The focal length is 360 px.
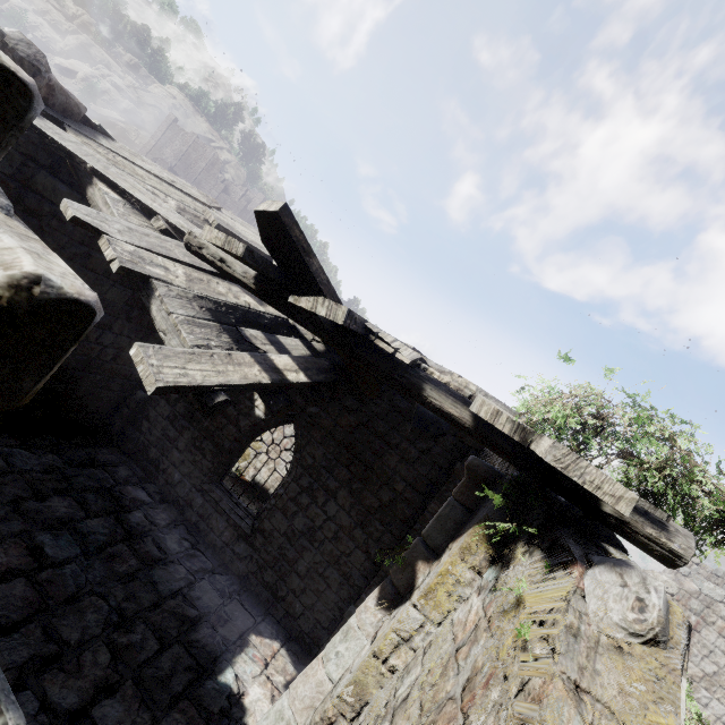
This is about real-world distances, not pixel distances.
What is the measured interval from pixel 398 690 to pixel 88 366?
9.90 meters

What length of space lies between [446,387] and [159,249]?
4485mm

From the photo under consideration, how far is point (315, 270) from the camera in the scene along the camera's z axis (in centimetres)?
380

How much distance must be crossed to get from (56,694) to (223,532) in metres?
4.88

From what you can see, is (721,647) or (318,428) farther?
(721,647)

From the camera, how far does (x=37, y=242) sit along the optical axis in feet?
3.36

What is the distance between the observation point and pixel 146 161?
7273 mm

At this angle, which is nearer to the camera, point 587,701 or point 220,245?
point 587,701

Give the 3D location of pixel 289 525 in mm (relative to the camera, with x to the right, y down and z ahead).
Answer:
(-1962, 4365, 9734)

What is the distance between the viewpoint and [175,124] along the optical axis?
67.1 meters

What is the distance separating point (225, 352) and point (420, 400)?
103 inches

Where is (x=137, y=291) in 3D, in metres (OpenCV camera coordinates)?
(-2.92, -0.92, 4.71)

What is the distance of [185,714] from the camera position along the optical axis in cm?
612

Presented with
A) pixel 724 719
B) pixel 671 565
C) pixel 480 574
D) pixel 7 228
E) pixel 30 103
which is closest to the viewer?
pixel 7 228

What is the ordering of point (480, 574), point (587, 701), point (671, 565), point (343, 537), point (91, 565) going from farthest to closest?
point (343, 537) > point (91, 565) > point (480, 574) > point (671, 565) > point (587, 701)

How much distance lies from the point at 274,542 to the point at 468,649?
25.3 feet

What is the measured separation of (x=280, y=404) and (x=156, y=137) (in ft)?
272

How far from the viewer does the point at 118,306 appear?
898 centimetres

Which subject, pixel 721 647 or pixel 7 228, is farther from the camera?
pixel 721 647

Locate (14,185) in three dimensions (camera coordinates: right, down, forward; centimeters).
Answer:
(-577, -293, 600)

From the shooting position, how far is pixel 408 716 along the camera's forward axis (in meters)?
3.12

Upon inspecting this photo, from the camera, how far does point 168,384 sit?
3586 millimetres

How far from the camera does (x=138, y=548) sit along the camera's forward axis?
8367 millimetres
